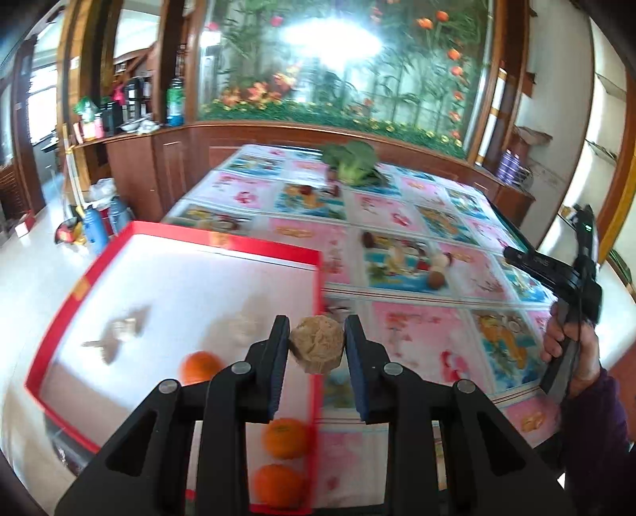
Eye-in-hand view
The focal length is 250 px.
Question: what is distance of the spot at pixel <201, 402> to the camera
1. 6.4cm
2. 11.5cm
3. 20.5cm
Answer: 1.

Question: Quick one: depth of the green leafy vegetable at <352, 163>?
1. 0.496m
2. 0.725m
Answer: 1.

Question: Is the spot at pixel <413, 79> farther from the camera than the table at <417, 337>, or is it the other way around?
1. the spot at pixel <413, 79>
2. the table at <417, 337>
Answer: 1.

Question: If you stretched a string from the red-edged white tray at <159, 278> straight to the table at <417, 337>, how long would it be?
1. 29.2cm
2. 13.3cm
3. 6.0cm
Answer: 1.

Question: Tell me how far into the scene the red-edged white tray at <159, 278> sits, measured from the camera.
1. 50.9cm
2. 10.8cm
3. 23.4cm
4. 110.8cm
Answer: 3.

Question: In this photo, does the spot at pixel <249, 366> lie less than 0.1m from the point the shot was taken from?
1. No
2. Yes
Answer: 2.

